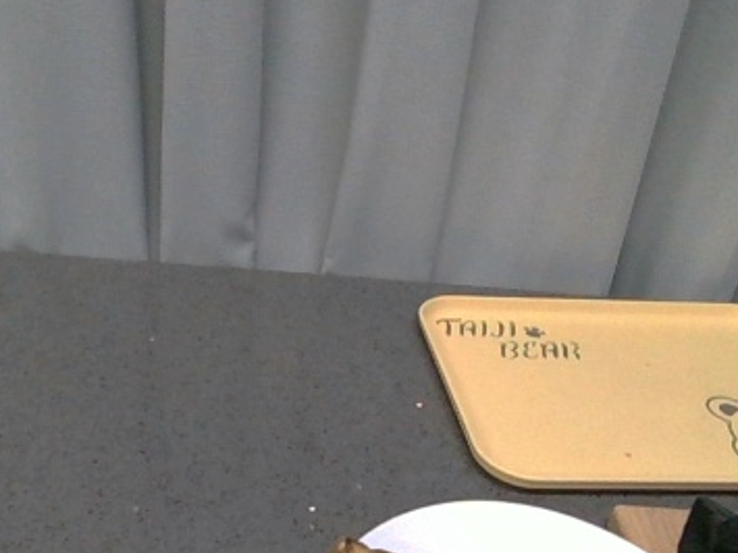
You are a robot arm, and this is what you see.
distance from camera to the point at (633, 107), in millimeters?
700 millimeters.
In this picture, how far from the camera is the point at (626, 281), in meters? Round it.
0.79 meters.
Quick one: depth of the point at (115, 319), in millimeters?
646 millimeters.
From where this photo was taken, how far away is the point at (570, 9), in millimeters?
662 millimeters.
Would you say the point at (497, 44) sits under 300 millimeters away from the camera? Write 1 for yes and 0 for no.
0
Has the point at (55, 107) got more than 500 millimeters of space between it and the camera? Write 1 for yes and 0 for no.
1
